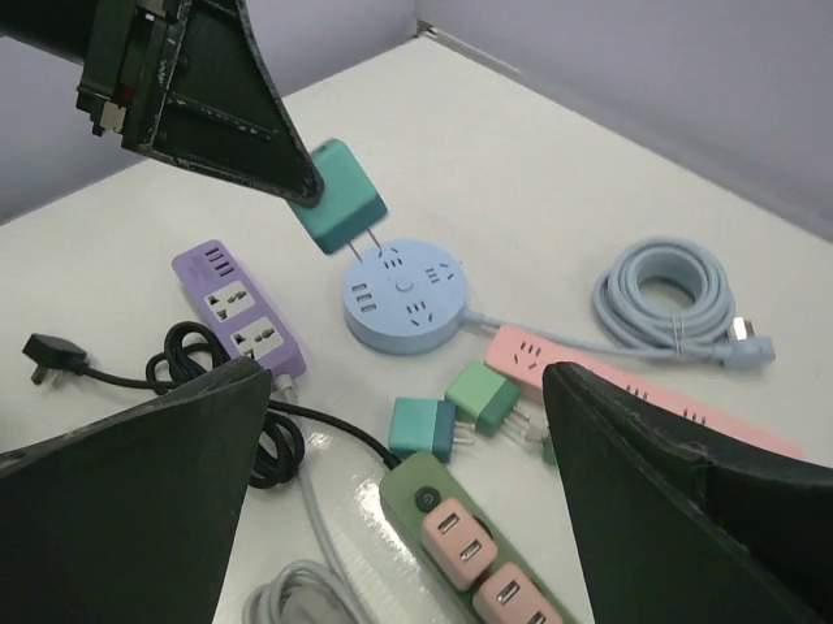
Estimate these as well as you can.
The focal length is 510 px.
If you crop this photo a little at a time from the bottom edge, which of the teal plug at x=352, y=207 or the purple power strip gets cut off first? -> The purple power strip.
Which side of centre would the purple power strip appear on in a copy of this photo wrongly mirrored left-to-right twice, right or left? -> Left.
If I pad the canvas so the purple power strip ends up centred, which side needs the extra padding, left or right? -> Left.
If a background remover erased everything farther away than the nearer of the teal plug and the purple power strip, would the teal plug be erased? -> No.
